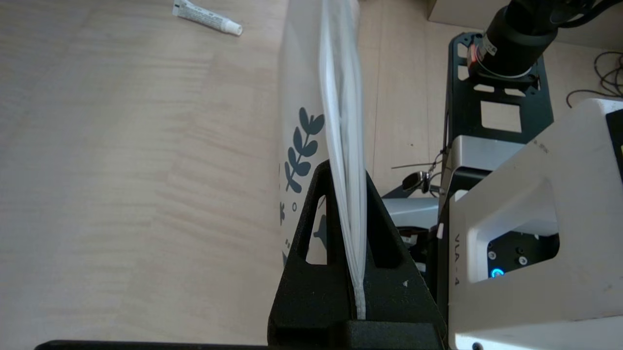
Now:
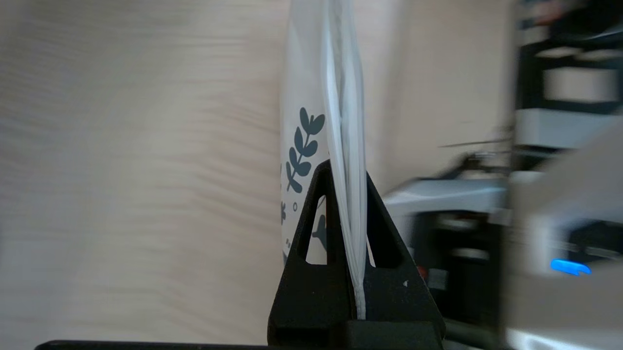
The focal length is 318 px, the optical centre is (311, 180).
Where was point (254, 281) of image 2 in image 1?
[220, 295]
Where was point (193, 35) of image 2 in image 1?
[154, 56]
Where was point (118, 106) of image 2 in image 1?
[71, 123]
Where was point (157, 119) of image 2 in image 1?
[116, 137]
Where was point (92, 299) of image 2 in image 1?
[39, 327]
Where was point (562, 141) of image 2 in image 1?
[484, 164]
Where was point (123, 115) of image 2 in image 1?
[78, 132]
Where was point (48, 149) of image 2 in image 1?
out of view
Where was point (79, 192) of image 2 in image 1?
[24, 212]
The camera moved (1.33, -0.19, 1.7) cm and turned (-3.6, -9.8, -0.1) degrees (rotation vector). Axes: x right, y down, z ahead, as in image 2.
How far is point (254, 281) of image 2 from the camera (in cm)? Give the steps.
Match in image 1: (220, 295)
Lens distortion: small
Without the rotation = (220, 295) rotated by (3.6, 9.8, 0.1) degrees = (278, 269)
Disparity in x = 278 - 254 = 24 px
Pixels from centre = 278 - 311 = -33 px
Depth = (focal length * move right - pixels from centre * move ahead) / disparity = (318 * 1.33 - (-33) * 1.7) / 24 = (422.94 - (-56.1)) / 24 = 479.04 / 24 = 20.0 cm
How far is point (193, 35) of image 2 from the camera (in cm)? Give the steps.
Match in image 1: (154, 56)
Lens distortion: small
Without the rotation = (154, 56) rotated by (3.6, 9.8, 0.1) degrees = (214, 41)
Disparity in x = 214 - 193 = 21 px
Pixels from centre = 214 - 311 = -97 px
Depth = (focal length * move right - pixels from centre * move ahead) / disparity = (318 * 1.33 - (-97) * 1.7) / 21 = (422.94 - (-164.9)) / 21 = 587.84 / 21 = 28.0 cm
